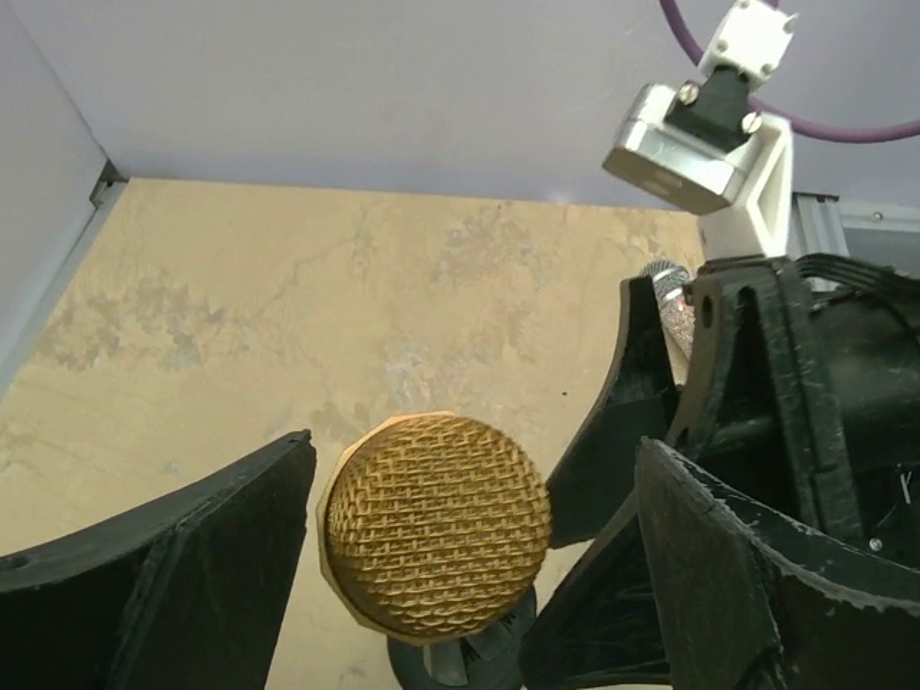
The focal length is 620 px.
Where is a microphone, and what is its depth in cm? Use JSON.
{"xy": [433, 509], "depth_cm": 12.1}
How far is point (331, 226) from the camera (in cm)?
66.5
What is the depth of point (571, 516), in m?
0.253
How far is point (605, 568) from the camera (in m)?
0.159
